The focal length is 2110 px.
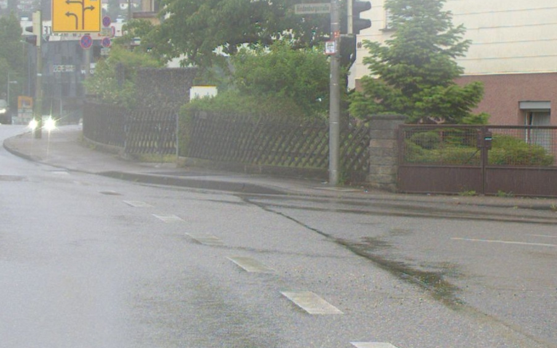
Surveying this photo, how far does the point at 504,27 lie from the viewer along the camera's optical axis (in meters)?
35.4

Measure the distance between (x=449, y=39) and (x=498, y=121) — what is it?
1.47 m

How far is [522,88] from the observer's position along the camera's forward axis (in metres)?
35.0

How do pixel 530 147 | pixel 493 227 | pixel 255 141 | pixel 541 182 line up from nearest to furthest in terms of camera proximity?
pixel 493 227
pixel 541 182
pixel 530 147
pixel 255 141

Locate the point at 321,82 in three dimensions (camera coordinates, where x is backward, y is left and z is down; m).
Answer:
(-36.26, -0.75, -1.57)

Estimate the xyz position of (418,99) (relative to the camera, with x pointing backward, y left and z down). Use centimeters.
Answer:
(-3198, -212, -112)

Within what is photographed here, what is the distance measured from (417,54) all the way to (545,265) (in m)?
14.2

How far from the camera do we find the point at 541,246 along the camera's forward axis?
20.4 metres

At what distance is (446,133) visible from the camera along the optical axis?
104 ft

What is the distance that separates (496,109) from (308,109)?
3.20 m

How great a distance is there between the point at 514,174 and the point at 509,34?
5844mm

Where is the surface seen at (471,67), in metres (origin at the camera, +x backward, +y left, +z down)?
(-32.25, -2.95, -1.61)

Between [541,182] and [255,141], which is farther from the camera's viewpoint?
[255,141]

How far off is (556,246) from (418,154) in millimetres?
10848

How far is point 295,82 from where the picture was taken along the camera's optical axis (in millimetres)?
36403

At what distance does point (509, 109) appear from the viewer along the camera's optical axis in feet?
116

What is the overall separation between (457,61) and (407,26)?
1.01 meters

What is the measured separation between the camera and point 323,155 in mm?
32619

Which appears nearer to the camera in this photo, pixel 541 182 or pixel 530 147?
pixel 541 182

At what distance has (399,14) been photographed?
38.3 metres

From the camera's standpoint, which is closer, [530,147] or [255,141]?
[530,147]

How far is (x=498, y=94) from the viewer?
3205 centimetres

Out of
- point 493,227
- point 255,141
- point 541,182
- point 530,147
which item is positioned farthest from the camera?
point 255,141
